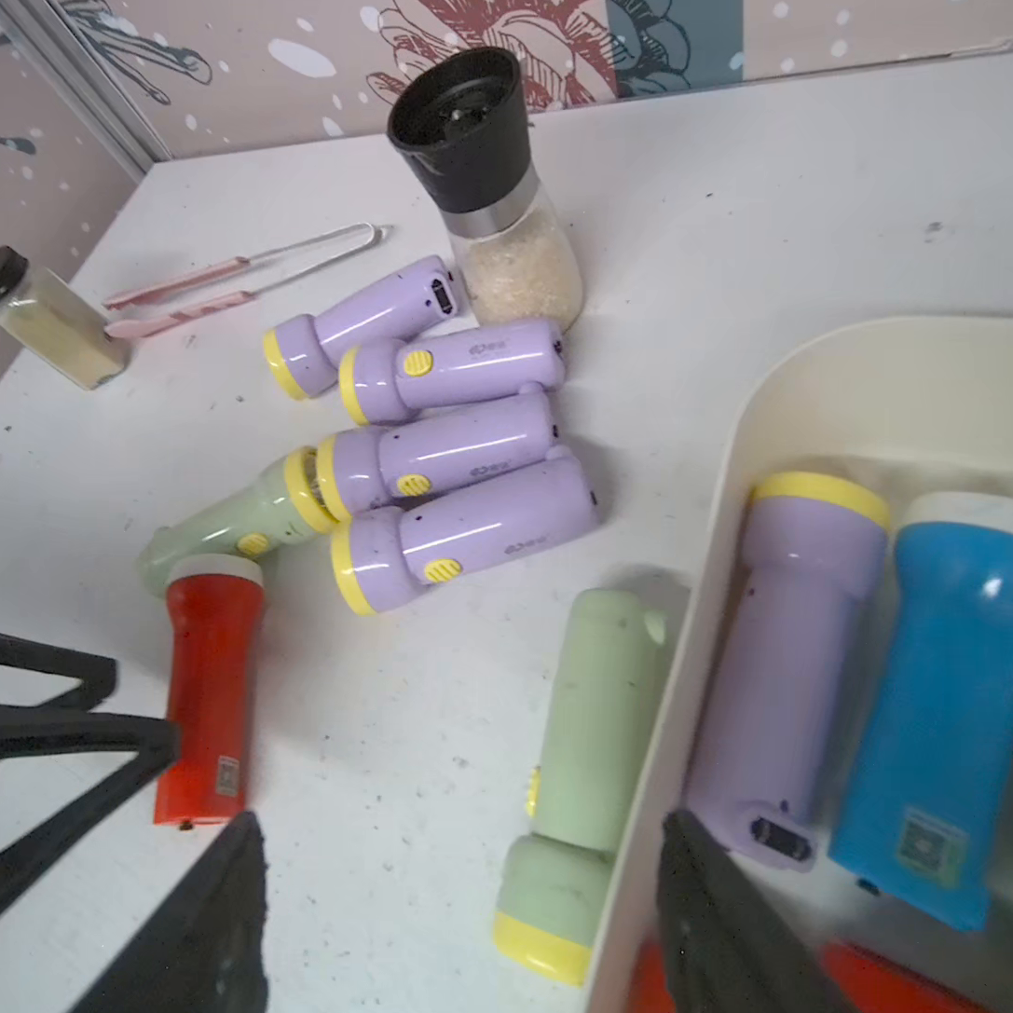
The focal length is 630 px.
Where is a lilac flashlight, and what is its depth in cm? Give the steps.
Location: (526, 511)
Opposite edges: (336, 577), (585, 481)
Size in pixels = sqrt((585 - 336)^2 + (577 - 481)^2) = 267 px
True size ≈ 11.9 cm
Distance from the camera = focal length * true size / size in pixels = 630 * 11.9 / 267 = 28.1 cm
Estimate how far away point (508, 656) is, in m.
0.28
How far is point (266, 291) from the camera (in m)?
0.49
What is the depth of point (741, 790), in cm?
19.6
